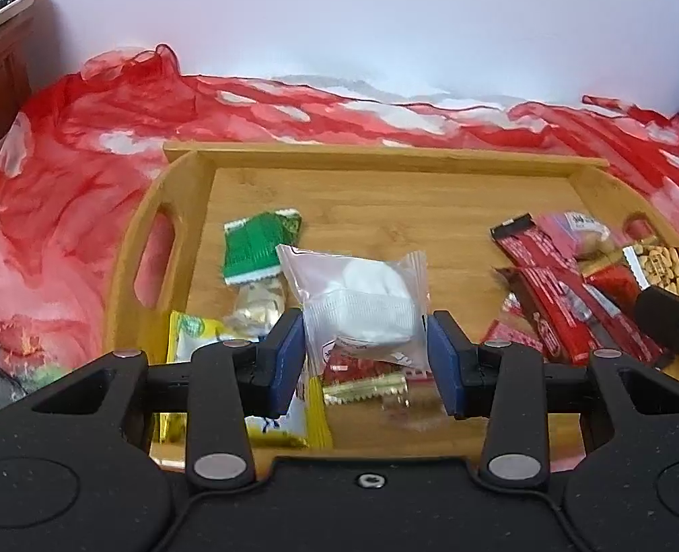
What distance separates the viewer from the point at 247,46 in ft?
1.855

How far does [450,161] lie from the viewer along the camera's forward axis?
38.3cm

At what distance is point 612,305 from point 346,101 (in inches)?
14.21

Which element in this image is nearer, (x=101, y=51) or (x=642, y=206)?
(x=642, y=206)

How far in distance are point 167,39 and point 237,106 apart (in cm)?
18.1

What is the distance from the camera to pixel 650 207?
326mm

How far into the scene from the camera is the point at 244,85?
0.532 metres

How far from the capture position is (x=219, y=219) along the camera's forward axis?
1.094ft

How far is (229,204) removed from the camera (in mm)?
344

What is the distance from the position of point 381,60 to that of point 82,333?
1.603ft

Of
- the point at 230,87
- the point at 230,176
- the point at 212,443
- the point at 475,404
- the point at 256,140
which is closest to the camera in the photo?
the point at 212,443

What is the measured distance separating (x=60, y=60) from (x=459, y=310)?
594 millimetres

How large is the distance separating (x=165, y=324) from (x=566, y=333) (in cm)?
21.5

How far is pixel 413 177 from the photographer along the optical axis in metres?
0.382

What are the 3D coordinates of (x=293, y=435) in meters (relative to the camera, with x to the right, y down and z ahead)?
(-0.021, 0.070, 0.211)

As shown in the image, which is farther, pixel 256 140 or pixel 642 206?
pixel 256 140

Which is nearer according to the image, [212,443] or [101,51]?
[212,443]

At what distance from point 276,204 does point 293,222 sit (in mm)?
41

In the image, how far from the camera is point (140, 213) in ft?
0.921

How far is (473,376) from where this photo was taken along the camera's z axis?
103 millimetres

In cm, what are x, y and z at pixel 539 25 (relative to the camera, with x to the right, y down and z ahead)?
(26.1, -32.1, 55.7)

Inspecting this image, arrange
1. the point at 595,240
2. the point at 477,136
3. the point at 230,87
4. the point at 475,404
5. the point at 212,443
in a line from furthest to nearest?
the point at 230,87 → the point at 477,136 → the point at 595,240 → the point at 475,404 → the point at 212,443

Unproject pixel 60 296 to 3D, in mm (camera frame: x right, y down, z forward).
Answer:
(-172, 18, 277)
